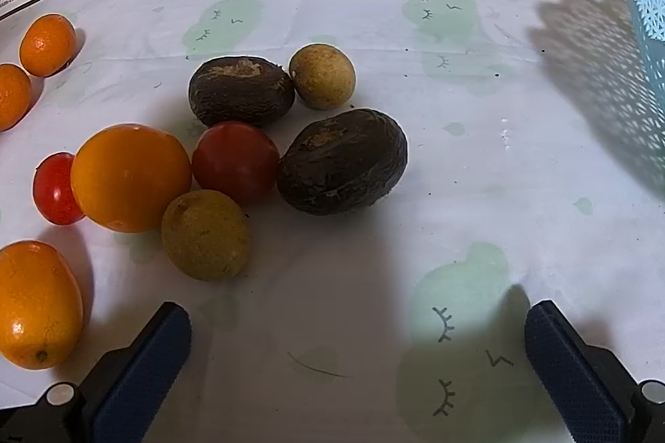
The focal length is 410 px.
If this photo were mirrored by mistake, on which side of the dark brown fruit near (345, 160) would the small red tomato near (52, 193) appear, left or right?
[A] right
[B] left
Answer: A
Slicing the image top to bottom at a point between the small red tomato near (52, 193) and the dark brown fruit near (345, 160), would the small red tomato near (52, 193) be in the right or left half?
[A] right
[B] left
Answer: B
